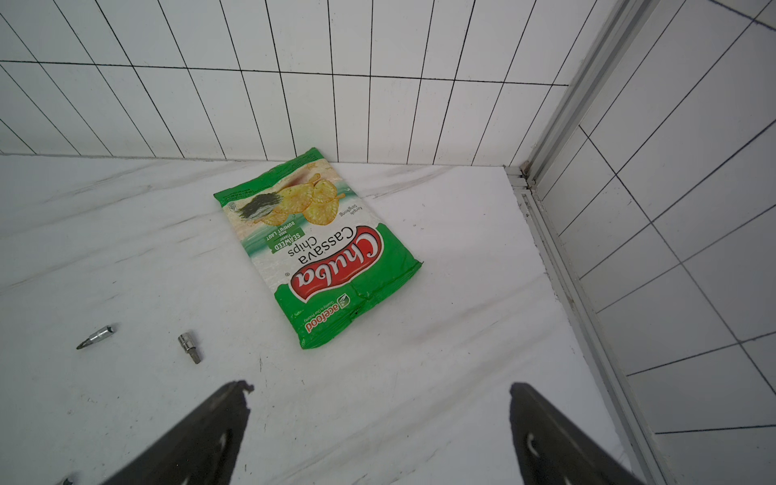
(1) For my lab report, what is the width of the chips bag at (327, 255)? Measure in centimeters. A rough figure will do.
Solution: Around 17 cm across.
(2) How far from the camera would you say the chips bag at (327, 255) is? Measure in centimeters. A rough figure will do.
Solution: 37 cm or so.
